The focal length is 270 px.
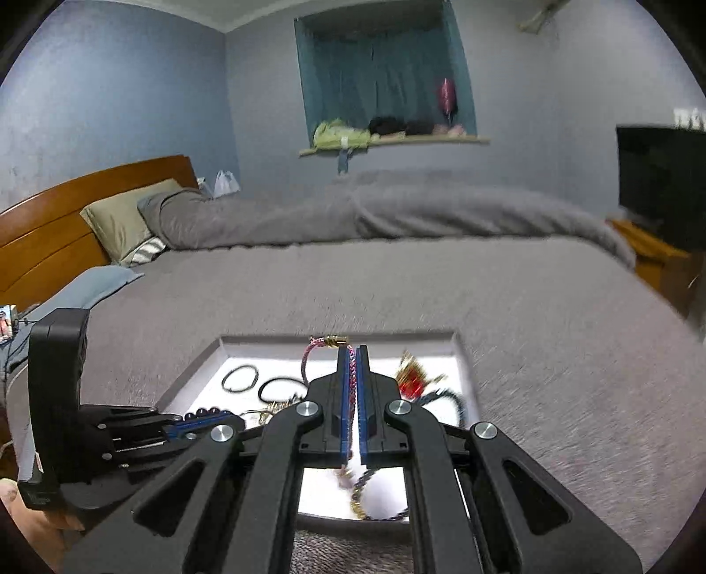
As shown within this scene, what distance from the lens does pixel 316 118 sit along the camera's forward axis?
208.5 cm

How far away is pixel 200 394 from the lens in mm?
271

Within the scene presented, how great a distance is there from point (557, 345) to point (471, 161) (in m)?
2.13

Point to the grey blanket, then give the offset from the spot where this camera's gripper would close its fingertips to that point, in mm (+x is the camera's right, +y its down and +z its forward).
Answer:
(441, 282), offset (154, -48, 315)

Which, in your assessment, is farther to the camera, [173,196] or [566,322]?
[173,196]

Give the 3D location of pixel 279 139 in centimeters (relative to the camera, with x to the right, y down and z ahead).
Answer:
(-63.7, -135.1, 213.0)

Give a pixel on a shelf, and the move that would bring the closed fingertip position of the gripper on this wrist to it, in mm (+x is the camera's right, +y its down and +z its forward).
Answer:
(388,137), offset (322, -1305, 1867)

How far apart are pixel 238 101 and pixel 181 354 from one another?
2.64 metres

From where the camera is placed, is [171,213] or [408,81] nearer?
[171,213]

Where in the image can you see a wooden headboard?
(66, 220)

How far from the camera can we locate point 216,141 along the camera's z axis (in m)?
1.93

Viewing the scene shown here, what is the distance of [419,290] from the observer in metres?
0.43

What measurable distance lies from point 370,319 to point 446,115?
270.3cm

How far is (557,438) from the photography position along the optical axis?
14.6cm

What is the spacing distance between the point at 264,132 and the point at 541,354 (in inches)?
102.57

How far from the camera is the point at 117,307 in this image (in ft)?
1.89

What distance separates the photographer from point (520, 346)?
261mm

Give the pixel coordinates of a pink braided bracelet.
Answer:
[350,375]

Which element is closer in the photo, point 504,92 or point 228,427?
point 228,427

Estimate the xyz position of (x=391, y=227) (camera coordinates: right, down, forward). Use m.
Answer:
(0.106, -0.160, 0.687)

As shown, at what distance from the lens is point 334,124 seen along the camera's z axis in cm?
225.2
